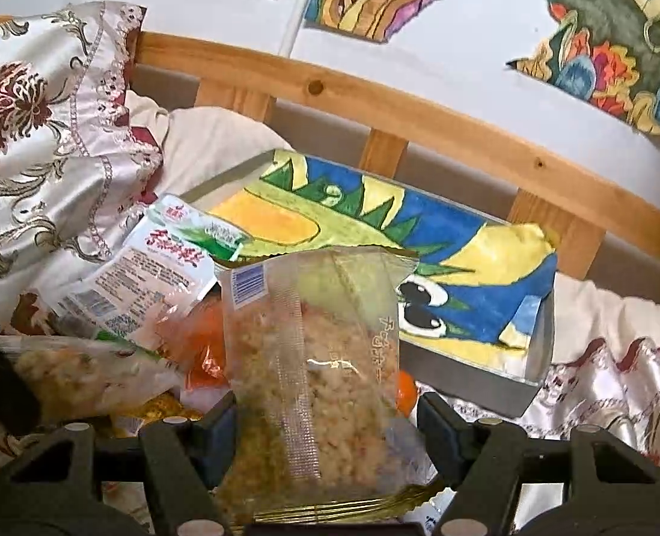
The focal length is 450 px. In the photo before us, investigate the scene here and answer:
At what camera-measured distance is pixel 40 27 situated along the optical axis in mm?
417

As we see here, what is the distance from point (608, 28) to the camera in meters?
0.432

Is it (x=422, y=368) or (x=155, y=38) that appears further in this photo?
(x=155, y=38)

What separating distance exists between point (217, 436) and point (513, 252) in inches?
16.50

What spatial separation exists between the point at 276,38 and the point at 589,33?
1.416 ft

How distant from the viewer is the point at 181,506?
5.8 cm

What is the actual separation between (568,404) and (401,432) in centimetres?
22.5

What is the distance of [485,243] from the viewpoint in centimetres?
47.1

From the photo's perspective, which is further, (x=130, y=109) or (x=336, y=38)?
(x=336, y=38)

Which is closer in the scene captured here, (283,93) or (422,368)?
(422,368)

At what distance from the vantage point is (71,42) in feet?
1.431

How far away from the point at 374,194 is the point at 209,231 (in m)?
0.231

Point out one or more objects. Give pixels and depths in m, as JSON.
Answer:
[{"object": "wooden rail", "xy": [449, 114], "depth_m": 0.477}, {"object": "wall", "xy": [473, 14], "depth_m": 0.495}]

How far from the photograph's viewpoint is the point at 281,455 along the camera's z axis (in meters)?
0.119

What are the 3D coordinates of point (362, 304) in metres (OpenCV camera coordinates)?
(0.010, 0.012, 0.146)

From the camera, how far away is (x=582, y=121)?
1.578 feet

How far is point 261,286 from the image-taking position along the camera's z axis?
148 mm

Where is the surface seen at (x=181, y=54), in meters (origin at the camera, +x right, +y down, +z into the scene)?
(-0.216, -0.313, 0.577)
